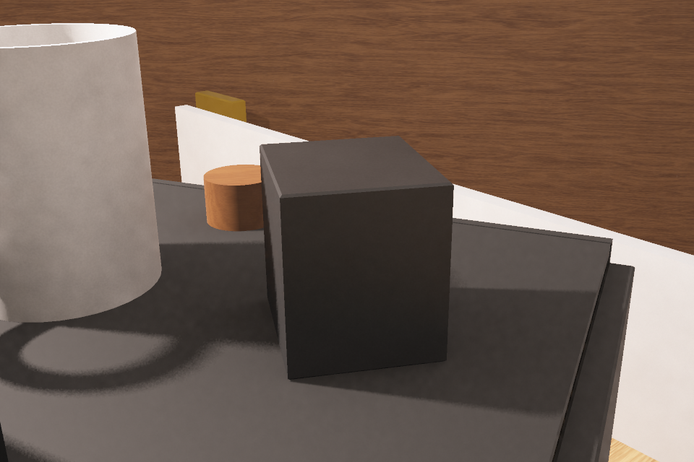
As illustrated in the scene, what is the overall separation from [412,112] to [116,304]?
82.67 inches

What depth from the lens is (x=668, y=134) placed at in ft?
7.236

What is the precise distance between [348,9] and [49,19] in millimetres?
996

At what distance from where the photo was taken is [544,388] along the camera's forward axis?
24.2 centimetres

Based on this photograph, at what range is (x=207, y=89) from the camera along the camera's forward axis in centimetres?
245.3

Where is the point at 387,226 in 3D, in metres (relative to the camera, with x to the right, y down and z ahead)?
(0.013, -0.001, 0.235)

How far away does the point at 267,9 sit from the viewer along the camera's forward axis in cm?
232.0

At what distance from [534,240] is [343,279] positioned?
15.0cm

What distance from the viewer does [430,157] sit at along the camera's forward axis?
2.378 metres

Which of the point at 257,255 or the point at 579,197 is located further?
the point at 579,197

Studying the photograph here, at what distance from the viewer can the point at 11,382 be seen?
24.8 centimetres

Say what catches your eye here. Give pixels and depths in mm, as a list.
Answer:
- cylinder [234, 198]: 367 mm

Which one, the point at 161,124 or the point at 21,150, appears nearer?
the point at 21,150

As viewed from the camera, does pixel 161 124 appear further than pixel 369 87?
Yes

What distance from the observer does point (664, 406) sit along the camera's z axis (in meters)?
0.628

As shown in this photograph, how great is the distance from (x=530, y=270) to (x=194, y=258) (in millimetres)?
148

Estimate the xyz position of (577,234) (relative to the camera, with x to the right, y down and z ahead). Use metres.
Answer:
(0.109, 0.002, 0.363)

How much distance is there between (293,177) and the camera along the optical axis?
0.789 ft
